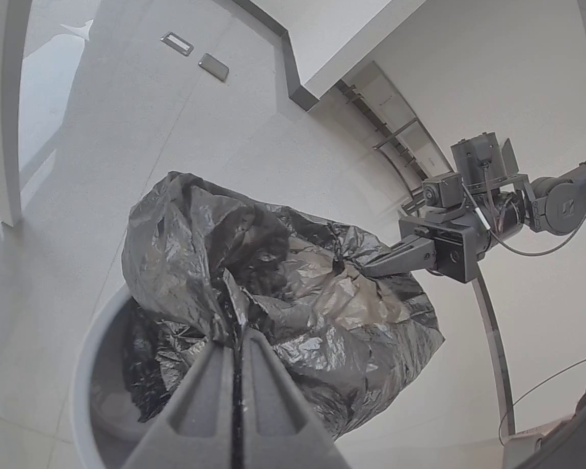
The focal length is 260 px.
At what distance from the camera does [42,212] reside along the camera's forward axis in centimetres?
31.3

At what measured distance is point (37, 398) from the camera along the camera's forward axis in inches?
8.84

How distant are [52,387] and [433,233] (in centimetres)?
50.8

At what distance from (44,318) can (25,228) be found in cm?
15.0

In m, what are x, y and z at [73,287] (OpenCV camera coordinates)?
(-0.333, 0.097, 0.322)

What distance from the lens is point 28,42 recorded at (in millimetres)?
343

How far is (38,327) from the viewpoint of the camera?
0.261m

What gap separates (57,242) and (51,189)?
104 mm

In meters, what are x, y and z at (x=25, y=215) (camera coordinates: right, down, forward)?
(-0.424, -0.015, 0.289)

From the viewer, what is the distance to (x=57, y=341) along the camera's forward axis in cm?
27.6

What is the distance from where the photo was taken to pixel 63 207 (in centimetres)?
34.7

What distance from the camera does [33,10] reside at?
36.3cm

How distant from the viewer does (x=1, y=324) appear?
0.218 m

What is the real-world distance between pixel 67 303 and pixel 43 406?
15.8 centimetres

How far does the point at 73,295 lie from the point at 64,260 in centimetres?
5.9

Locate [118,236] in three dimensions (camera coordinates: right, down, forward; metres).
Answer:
(-0.314, 0.011, 0.416)

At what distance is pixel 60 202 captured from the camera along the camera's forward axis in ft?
1.128
